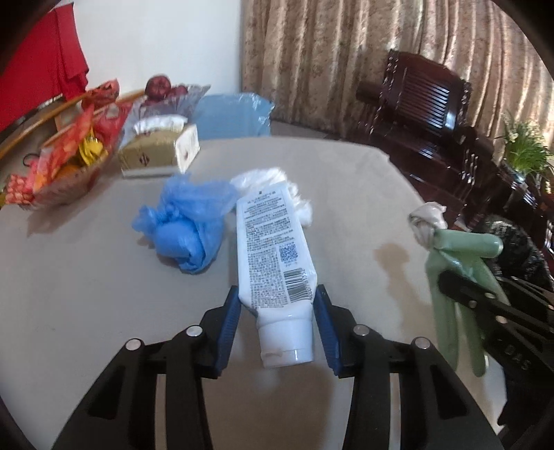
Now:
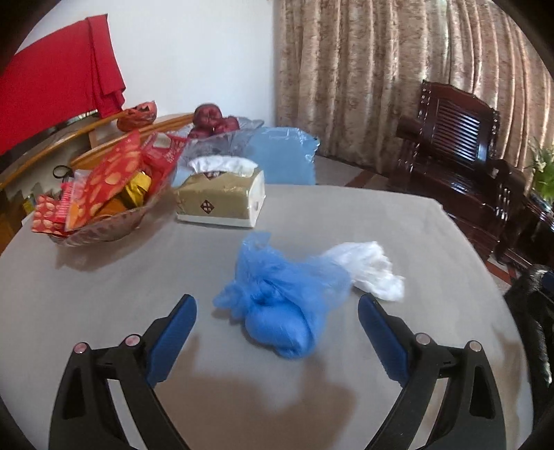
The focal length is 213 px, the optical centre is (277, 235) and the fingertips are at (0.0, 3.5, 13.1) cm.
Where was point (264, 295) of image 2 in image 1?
[167, 214]
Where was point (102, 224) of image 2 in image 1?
[60, 184]
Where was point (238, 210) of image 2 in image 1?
[168, 159]
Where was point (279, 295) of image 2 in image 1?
[178, 213]
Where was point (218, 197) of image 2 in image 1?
[151, 149]
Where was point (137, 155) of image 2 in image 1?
[89, 124]
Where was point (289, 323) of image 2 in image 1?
[182, 234]
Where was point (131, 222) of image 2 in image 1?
[84, 181]
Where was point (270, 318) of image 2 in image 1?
[167, 231]
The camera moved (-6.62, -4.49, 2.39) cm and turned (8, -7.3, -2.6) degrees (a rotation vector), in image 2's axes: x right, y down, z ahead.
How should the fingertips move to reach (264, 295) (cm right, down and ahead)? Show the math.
In image 1: (167, 214)
Lens distortion: too large to triangulate
Estimated depth ≈ 16.1 cm
Right of the camera ≈ -1.0 cm
Down from the camera ≈ 4.7 cm
Offset = (right, down, depth) − fingertips = (-1.0, 4.7, 16.1) − (0.0, 3.5, 13.1) = (-1.0, 1.2, 3.0) cm
Would the fingertips close on that exact spot? no
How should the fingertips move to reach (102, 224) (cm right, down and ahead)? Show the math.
In image 1: (60, 184)
Lens distortion: too large to triangulate
Estimated depth ≈ 19.0 cm
Right of the camera ≈ -21.1 cm
Down from the camera ≈ -1.3 cm
Offset = (right, down, depth) − fingertips = (-21.1, -1.3, 19.0) − (0.0, 3.5, 13.1) = (-21.1, -4.8, 5.9) cm
Would the fingertips close on that exact spot? no
